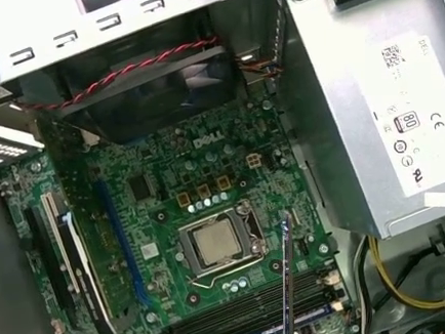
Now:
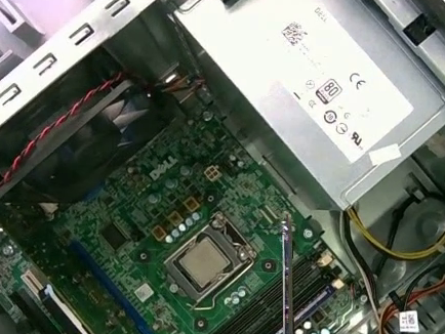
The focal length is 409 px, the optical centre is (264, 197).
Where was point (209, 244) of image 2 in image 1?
[227, 226]
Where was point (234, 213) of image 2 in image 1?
[260, 205]
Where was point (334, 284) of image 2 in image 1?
[334, 305]
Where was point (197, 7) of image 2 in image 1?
[309, 1]
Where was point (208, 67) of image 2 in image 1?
[294, 59]
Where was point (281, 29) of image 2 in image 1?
[382, 48]
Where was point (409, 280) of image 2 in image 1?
[406, 325]
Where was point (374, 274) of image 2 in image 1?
[373, 308]
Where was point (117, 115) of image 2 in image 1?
[191, 75]
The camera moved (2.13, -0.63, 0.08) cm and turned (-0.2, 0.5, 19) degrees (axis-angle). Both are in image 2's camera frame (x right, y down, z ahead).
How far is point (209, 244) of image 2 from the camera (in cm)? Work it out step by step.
In image 1: (227, 226)
Lens distortion: small
Without the rotation = (227, 226) rotated by (0.2, -0.5, -19) degrees = (235, 236)
Disparity in x = 235 - 209 = 26 px
Pixels from centre = 235 - 264 = -29 px
Depth = (focal length * move right - pixels from centre * move ahead) / disparity = (409 * 2.13 - (-29) * 0.08) / 26 = (871.17 - (-2.32)) / 26 = 873.49 / 26 = 33.6 cm
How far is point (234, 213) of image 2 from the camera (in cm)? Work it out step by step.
In image 1: (260, 205)
Lens distortion: small
Without the rotation = (260, 205) rotated by (0.2, -0.5, -19) degrees = (259, 205)
Disparity in x = 259 - 234 = 25 px
Pixels from centre = 259 - 264 = -5 px
Depth = (focal length * move right - pixels from centre * move ahead) / disparity = (409 * 2.13 - (-5) * 0.08) / 25 = (871.17 - (-0.4)) / 25 = 871.57 / 25 = 34.9 cm
